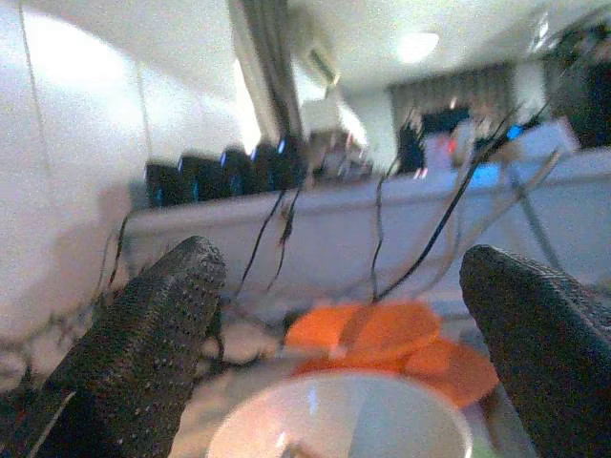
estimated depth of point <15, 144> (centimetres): 60.4
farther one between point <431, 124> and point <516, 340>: point <431, 124>
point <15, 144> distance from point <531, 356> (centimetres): 75.1
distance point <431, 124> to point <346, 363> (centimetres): 42.7
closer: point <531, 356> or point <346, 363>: point <531, 356>
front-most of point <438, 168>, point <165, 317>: point <165, 317>
